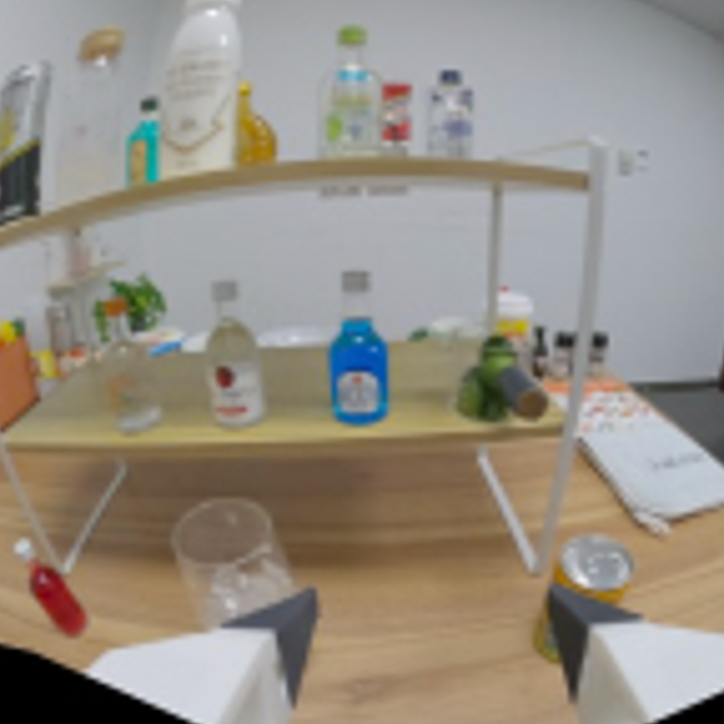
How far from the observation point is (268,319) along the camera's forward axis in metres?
2.113

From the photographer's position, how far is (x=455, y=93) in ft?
1.048

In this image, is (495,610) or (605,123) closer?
(495,610)

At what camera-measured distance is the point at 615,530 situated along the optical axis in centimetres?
37.4

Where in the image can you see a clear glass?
(233, 560)

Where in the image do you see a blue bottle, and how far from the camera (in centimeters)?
(359, 374), 28.0 centimeters

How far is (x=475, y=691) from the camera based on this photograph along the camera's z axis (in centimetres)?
23.6

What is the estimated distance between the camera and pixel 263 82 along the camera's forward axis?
1731 mm

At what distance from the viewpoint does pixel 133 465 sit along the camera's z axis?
0.536m

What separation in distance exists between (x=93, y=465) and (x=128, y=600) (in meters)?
0.284

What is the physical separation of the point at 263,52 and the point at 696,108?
2.452 m

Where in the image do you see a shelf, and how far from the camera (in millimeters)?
(289, 424), 300 millimeters

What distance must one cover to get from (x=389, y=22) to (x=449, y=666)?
2.321m

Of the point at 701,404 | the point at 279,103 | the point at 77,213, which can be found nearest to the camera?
the point at 77,213

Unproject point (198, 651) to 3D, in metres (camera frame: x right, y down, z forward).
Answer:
(-0.040, 0.064, 0.079)

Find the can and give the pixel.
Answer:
(590,570)

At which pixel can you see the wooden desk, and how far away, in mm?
(414,610), 317 mm

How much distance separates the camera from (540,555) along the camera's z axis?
1.072 ft

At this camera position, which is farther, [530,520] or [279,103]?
[279,103]

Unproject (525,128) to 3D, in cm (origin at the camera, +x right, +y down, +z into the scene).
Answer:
(75.3, -116.2, 182.2)

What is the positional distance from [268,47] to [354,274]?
207.1cm

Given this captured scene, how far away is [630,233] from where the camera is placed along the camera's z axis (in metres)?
1.997
